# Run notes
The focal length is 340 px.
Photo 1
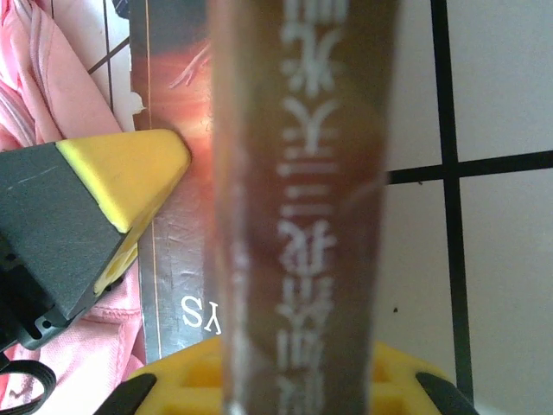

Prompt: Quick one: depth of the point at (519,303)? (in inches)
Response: 3.2 inches

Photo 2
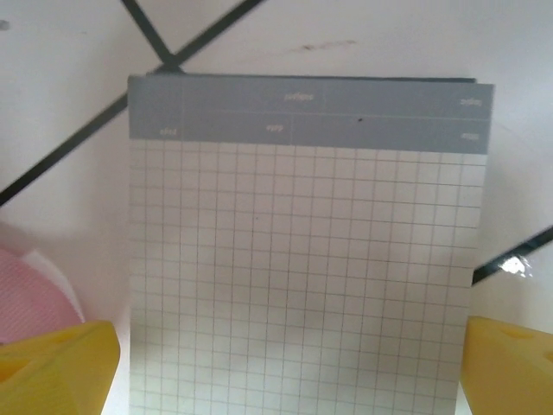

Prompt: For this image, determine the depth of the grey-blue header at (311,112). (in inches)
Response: 3.6 inches

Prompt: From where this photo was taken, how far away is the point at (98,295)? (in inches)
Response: 4.4 inches

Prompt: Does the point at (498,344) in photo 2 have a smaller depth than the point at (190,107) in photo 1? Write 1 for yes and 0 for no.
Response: 1

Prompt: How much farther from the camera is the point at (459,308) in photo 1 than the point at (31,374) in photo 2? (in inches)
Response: 1.0 inches

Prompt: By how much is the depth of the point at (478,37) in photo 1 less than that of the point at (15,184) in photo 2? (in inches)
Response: 1.1 inches

